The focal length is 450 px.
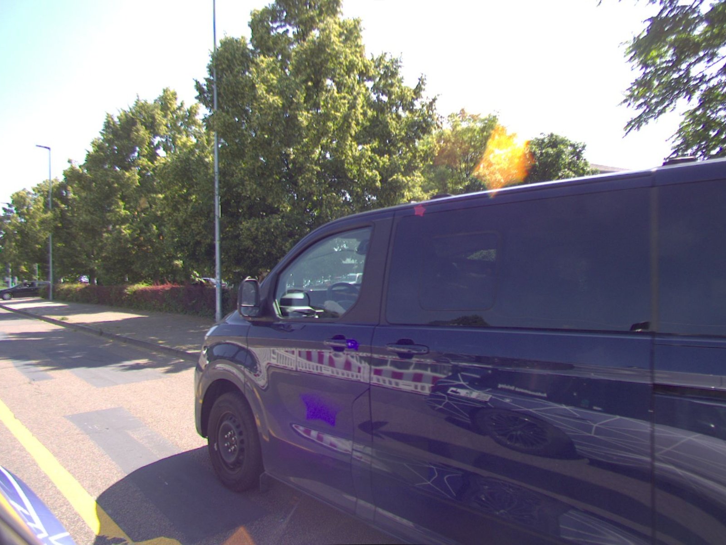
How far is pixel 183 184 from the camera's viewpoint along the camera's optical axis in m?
15.9

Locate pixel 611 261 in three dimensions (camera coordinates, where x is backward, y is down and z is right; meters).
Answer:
(-1.58, -0.04, 0.89)

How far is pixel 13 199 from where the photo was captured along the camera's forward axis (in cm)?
4466

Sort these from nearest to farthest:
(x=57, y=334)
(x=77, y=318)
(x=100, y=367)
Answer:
1. (x=100, y=367)
2. (x=57, y=334)
3. (x=77, y=318)

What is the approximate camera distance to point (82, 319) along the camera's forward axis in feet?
56.1

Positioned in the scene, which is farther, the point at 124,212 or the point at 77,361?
the point at 124,212

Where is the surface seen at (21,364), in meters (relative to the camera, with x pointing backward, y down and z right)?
(-8.61, 1.65, -6.27)

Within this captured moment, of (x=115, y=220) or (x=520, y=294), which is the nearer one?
(x=520, y=294)

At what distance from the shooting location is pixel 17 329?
49.5ft

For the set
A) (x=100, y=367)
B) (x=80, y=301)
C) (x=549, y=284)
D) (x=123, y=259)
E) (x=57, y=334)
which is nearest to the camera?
(x=549, y=284)

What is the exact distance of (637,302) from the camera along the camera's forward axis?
155cm

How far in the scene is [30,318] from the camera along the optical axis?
20.3 meters

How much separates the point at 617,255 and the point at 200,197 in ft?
49.7

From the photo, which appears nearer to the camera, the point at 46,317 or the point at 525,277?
the point at 525,277

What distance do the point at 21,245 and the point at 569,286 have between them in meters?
54.3

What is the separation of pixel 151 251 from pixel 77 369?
15.1m

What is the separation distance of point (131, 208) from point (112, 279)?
6.88m

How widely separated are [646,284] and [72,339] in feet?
46.5

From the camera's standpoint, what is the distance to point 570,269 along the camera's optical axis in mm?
1745

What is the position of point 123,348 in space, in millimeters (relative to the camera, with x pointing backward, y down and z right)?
(-10911, 1724, -5621)

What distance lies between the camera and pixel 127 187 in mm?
22377

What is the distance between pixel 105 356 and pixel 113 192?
54.8 ft

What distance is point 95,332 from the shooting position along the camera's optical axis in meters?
13.2
